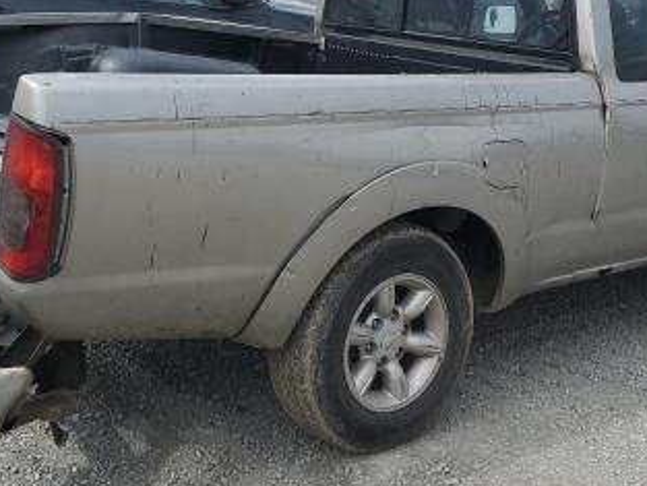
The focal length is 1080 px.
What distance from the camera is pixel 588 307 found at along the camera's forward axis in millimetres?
5116

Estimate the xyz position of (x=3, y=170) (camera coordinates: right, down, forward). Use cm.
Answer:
(-84, -19, 282)

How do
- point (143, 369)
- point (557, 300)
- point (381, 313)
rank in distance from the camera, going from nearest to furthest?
point (381, 313), point (143, 369), point (557, 300)

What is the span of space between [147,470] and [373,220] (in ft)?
3.55

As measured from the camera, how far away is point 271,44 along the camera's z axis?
5018 mm

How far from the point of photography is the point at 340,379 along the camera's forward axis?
339 cm

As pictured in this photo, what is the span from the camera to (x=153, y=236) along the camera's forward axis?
290 centimetres

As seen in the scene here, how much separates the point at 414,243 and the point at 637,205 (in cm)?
118

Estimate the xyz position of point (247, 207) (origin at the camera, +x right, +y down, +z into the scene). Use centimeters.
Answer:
(-22, -10, 303)

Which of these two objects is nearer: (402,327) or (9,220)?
(9,220)

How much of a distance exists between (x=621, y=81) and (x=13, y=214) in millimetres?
2358

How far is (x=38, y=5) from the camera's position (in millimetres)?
7140

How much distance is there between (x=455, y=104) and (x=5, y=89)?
75.6 inches

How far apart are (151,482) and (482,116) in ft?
5.25

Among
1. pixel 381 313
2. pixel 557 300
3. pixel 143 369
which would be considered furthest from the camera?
pixel 557 300

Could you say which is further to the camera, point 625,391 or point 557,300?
point 557,300

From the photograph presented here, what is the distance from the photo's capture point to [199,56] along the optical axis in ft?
15.2

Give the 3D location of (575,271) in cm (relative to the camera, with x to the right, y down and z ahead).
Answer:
(97, 11, 412)

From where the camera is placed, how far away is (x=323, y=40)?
5010 millimetres

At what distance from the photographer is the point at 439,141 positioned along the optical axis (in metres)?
3.46

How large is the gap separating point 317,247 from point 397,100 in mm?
548

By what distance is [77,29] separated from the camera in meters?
4.71

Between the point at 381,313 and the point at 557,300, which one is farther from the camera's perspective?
the point at 557,300
